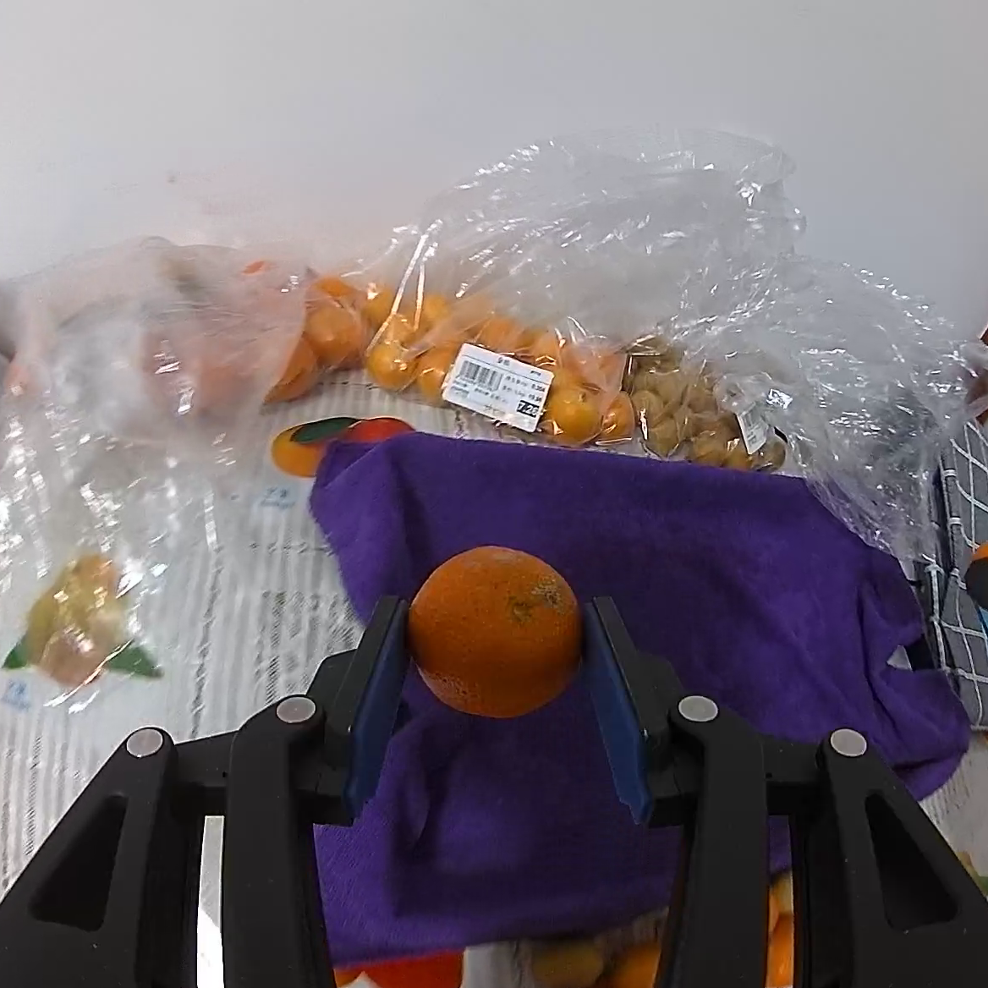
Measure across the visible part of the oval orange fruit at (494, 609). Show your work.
Physical span ≈ 3.9 cm
Edges: (494, 546), (494, 716)
Span in the image = 716 - 546 = 170 px
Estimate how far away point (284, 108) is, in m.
0.251
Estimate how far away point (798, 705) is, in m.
0.227
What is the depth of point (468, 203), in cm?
27.7
